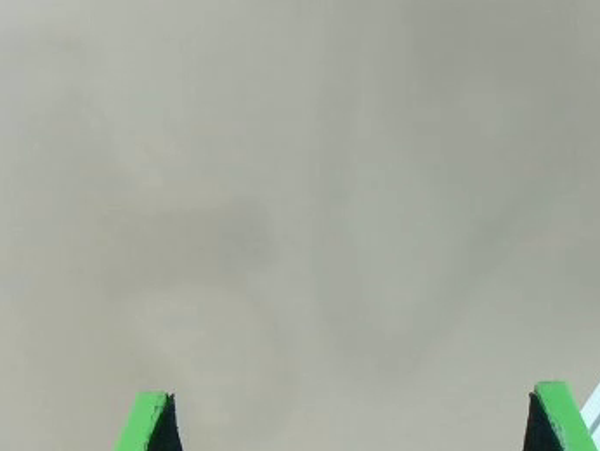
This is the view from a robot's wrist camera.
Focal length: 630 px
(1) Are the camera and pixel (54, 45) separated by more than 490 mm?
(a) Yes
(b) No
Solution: b
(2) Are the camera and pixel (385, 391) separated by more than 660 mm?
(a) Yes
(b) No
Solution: b
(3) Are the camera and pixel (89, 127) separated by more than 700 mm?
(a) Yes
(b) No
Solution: b
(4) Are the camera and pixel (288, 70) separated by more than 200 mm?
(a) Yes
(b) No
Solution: a
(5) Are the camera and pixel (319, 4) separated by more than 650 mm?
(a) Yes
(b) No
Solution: b
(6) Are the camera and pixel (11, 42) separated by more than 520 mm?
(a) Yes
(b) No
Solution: b
